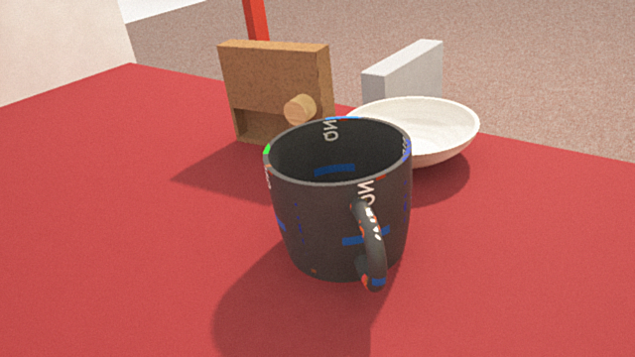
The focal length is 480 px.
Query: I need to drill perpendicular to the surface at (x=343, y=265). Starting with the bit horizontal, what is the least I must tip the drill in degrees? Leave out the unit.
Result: 7
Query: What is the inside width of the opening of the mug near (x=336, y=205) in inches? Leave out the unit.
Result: 3
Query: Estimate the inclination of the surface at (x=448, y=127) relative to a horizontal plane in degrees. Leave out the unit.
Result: 40
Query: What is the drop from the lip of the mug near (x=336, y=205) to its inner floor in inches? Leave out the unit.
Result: 3
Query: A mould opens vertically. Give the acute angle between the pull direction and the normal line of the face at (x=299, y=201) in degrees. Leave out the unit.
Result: 89
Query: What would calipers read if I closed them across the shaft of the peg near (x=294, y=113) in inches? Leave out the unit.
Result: 1
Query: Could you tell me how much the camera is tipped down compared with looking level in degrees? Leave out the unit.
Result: 30
